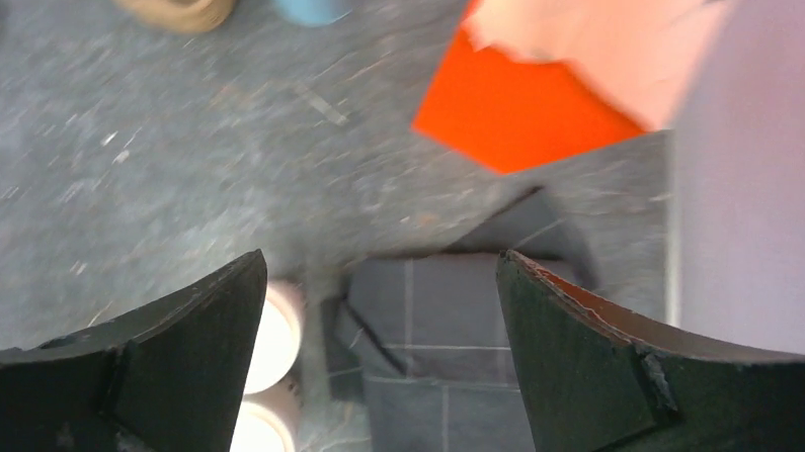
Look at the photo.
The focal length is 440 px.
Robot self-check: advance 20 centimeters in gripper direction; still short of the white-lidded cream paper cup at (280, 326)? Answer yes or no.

no

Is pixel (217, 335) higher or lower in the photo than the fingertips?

lower

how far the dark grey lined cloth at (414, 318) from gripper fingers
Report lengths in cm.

28.5 centimeters

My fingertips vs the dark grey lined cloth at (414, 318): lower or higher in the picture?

higher

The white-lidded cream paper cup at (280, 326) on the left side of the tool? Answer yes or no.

yes

